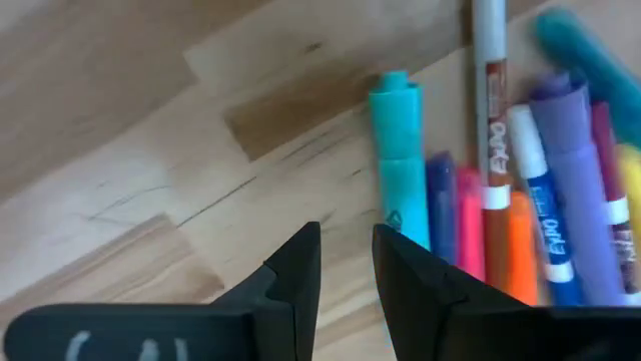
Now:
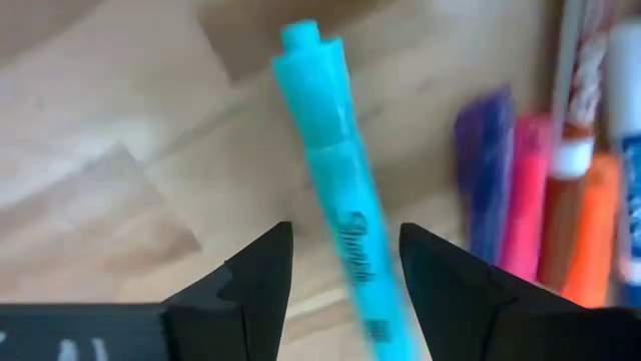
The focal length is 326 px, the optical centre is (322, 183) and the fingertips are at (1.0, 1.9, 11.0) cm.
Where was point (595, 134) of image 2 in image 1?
[511, 179]
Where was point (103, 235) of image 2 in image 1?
[143, 283]
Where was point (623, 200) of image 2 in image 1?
[536, 221]
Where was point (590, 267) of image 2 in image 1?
[522, 276]
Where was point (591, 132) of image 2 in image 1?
[507, 179]
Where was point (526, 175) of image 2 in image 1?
[467, 210]
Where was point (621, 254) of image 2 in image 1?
[543, 261]
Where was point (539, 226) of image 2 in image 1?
[481, 247]
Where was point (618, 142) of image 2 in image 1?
[526, 184]
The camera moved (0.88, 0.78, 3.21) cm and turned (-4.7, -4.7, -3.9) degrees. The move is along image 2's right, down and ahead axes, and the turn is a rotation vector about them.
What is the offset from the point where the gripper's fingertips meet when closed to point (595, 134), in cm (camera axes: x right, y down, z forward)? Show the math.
Match in image 1: (511, 179)
Lens distortion: small
With the camera's turn undone = (511, 179) rotated by (4.7, 4.7, 3.9) degrees = (550, 166)
Shift in x = 550 - 595 = -45 px
Pixels from centre = 550 - 322 = 228 px
Depth = (focal length × move right - pixels from centre × move ahead) / shift = (326 × 0.88 - 228 × 3.21) / (-45) = (286.88 - 731.88) / (-45) = -445 / (-45) = 9.9 cm
Right of the camera = (x - centre x) × depth / focal length = (595 - 322) × 9.9 / 326 = 8.3 cm
Down from the camera = (y - centre y) × depth / focal length = (134 - 183) × 9.9 / 326 = -1.5 cm
Offset = (right, down, depth) - fingertips = (8.3, -1.5, 9.9) - (1.0, 1.9, 11.0) = (7.3, -3.4, -1.1) cm
Between the fingers? no
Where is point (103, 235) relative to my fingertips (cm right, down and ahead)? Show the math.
Match in image 1: (143, 283)
Lens distortion: small
With the camera's turn undone = (143, 283) rotated by (4.7, 4.7, 3.9) degrees = (174, 240)
Shift in x = 174 - 103 = 71 px
Pixels from centre = 174 - 322 = -148 px
Depth = (focal length × move right - pixels from centre × move ahead) / shift = (326 × 0.88 - (-148) × 3.21) / 71 = (286.88 - (-475.08)) / 71 = 761.96 / 71 = 10.7 cm
Right of the camera = (x - centre x) × depth / focal length = (103 - 322) × 10.7 / 326 = -7.2 cm
Down from the camera = (y - centre y) × depth / focal length = (235 - 183) × 10.7 / 326 = 1.7 cm
Offset = (right, down, depth) - fingertips = (-7.2, 1.7, 10.7) - (1.0, 1.9, 11.0) = (-8.2, -0.2, -0.3) cm
Between the fingers? no
